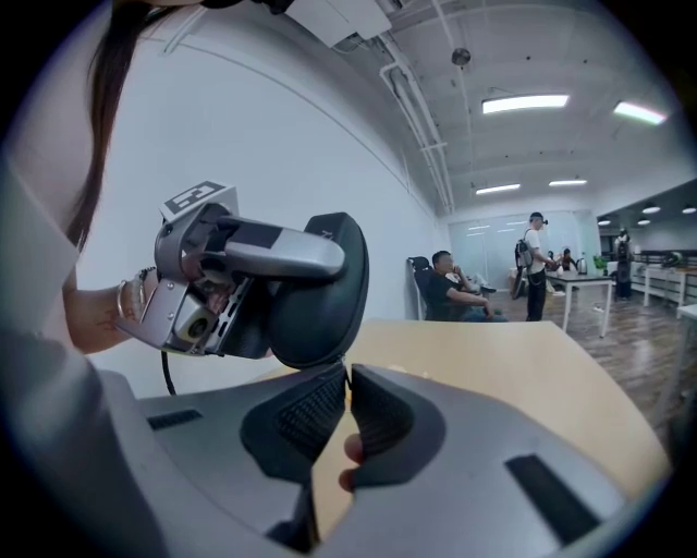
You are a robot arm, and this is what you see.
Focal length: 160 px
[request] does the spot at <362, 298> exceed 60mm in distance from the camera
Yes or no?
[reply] yes
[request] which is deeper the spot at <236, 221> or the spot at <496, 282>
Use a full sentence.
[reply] Between the spot at <236, 221> and the spot at <496, 282>, the greater distance from the camera belongs to the spot at <496, 282>.
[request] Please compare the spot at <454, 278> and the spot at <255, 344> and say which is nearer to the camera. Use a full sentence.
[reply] Of the spot at <255, 344> and the spot at <454, 278>, the one nearer the lens is the spot at <255, 344>.
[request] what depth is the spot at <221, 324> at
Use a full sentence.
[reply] The camera is separated from the spot at <221, 324> by 122mm.
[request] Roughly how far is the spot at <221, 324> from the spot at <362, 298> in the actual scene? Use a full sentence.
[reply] A straight line from the spot at <221, 324> to the spot at <362, 298> would be 126mm long.
